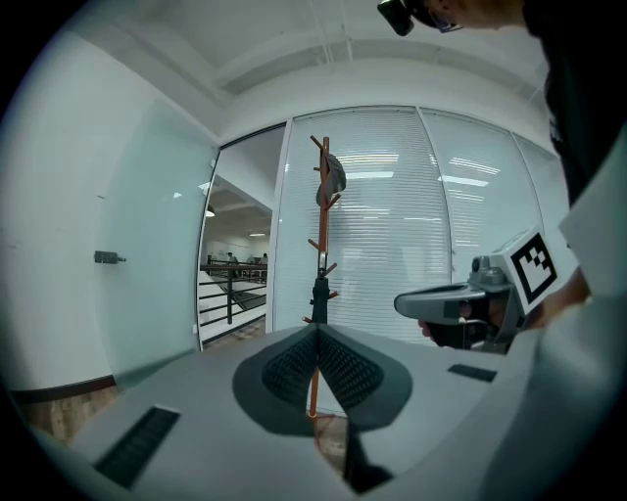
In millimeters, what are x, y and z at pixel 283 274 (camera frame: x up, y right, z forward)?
(-153, -193, 934)

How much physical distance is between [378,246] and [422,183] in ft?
1.64

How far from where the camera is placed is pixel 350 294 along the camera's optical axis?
32.09 inches

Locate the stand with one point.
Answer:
[320, 215]

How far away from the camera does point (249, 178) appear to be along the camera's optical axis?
2.15m

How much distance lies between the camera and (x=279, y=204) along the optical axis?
986mm

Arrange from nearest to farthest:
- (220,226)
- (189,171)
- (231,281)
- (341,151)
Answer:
1. (341,151)
2. (189,171)
3. (231,281)
4. (220,226)

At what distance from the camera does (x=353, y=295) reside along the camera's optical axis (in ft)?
2.66

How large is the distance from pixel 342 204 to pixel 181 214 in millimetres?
1391

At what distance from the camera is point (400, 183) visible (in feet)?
2.59

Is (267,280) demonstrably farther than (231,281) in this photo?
No

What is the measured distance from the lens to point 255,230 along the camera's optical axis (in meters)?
3.06

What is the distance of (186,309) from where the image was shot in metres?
1.11

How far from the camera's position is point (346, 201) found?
2.859 feet

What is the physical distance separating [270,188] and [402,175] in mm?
2520

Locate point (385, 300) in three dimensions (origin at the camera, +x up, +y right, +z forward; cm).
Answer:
(-28.1, 40.2, 75.6)

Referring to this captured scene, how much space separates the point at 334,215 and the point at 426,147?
2.736ft

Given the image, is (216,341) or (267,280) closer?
(267,280)

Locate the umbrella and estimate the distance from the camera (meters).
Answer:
[320, 296], 0.531 meters
